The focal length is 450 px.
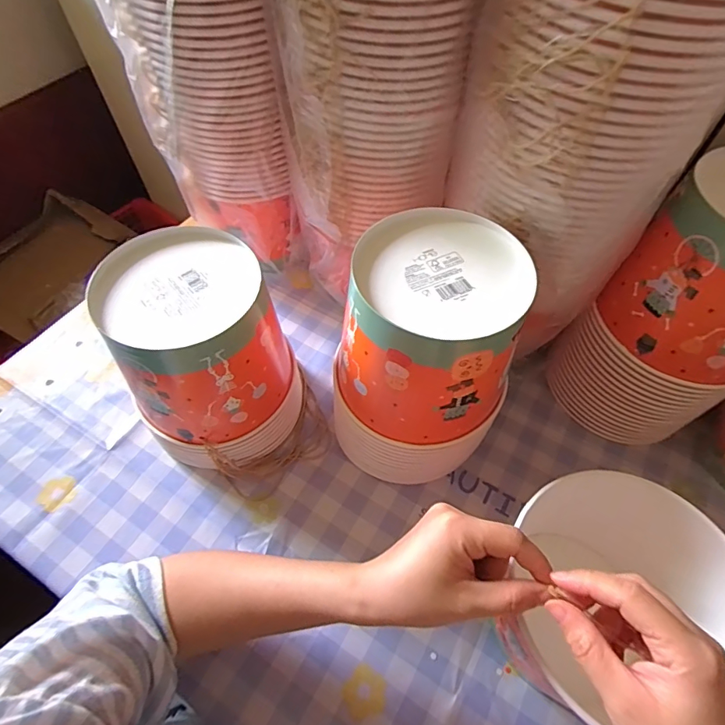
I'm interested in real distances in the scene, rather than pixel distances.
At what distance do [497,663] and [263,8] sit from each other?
0.578 m

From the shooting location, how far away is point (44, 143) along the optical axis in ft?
3.186

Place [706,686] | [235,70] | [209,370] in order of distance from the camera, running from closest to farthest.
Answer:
[706,686], [209,370], [235,70]

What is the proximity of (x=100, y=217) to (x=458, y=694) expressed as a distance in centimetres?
114.6

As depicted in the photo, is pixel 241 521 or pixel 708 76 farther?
pixel 241 521

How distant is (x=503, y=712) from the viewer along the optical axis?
1.201 ft

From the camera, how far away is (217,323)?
0.334 meters

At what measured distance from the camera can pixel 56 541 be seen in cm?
42.4

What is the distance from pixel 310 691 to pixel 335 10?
0.513m

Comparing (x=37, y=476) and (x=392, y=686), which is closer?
(x=392, y=686)

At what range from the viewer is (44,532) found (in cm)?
42.8

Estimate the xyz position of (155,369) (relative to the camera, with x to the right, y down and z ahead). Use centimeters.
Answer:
(-15.5, 0.5, 33.4)

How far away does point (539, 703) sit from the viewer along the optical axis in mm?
370

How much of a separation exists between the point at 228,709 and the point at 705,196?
0.545m

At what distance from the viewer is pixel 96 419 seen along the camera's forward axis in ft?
1.625

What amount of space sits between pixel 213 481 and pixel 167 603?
15.4 centimetres

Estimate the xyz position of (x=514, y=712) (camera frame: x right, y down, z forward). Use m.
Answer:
(0.124, 0.287, 0.366)

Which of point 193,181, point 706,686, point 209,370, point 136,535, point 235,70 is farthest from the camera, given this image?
point 193,181

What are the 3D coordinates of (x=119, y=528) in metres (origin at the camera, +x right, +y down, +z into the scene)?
(-0.236, 0.162, 0.434)

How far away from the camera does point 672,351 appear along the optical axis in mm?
380

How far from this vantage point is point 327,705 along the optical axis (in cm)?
36.4

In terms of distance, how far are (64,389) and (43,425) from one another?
4.7cm
